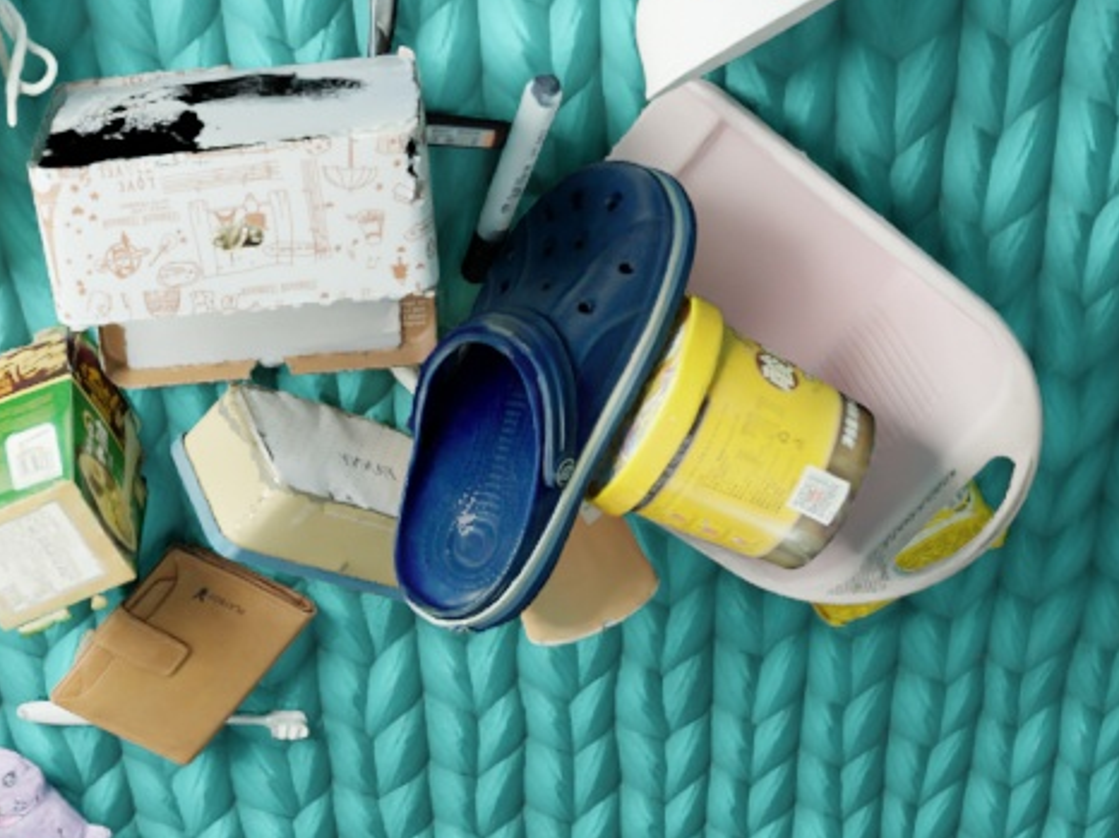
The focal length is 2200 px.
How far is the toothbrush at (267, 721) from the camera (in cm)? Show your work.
Edges: (18, 716), (310, 727)
Real span across the view ≈ 17.9 cm
Span in pixels = √((310 - 18)² + (727 - 716)²) = 292 px
Depth = focal length · real span / span in pixels = 2200 · 17.9 / 292 = 134.9 cm
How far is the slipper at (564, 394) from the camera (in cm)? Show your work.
Edges: (642, 166), (418, 615)
Real span across the view ≈ 24.9 cm
Span in pixels = √((642 - 418)² + (615 - 166)²) = 502 px
Depth = focal length · real span / span in pixels = 2200 · 24.9 / 502 = 109.1 cm
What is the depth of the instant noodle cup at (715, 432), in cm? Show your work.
Edges: (641, 401), (849, 502)
Real span across the view ≈ 11.8 cm
Span in pixels = √((849 - 641)² + (502 - 401)²) = 231 px
Depth = focal length · real span / span in pixels = 2200 · 11.8 / 231 = 112.4 cm
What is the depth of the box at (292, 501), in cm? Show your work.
Edges: (174, 456), (400, 502)
Real span across the view ≈ 12.3 cm
Span in pixels = √((400 - 174)² + (502 - 456)²) = 231 px
Depth = focal length · real span / span in pixels = 2200 · 12.3 / 231 = 117.1 cm
